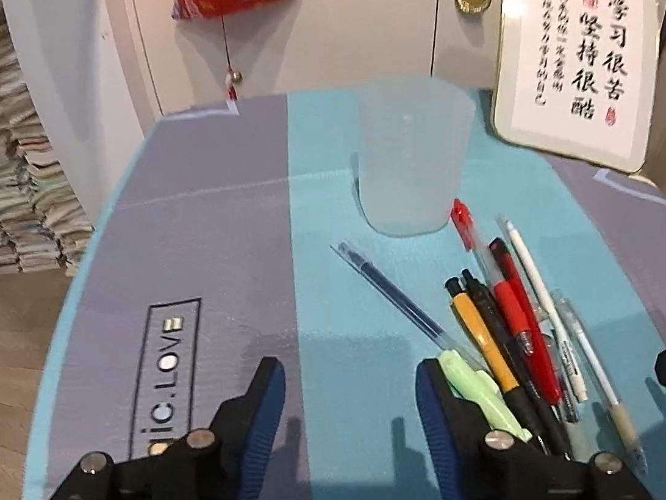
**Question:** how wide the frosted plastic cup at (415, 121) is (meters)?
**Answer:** About 0.068 m, judging by the image.

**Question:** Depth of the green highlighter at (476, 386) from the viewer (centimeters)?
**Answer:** I'd say 18.1 cm.

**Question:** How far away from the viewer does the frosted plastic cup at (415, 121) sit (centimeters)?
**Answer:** I'd estimate 19.2 cm.

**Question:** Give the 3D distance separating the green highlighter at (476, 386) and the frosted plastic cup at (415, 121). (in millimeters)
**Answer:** Approximately 145 mm.

